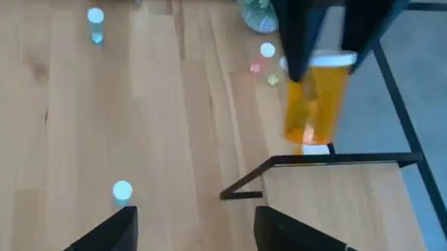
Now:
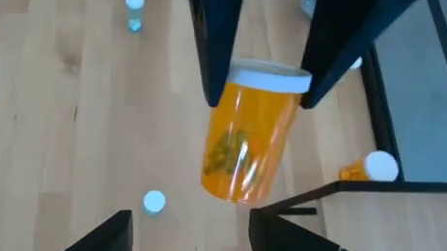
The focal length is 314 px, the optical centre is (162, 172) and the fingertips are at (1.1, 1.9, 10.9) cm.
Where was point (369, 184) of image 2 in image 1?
[300, 158]
